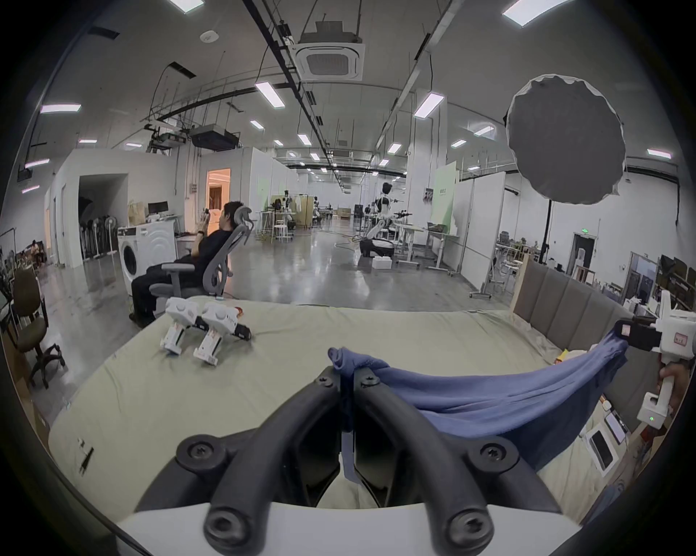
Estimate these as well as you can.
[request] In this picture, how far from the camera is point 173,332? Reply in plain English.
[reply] The camera is 1.8 feet from point 173,332.
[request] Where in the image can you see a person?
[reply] 211,244
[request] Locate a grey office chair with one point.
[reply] 223,263
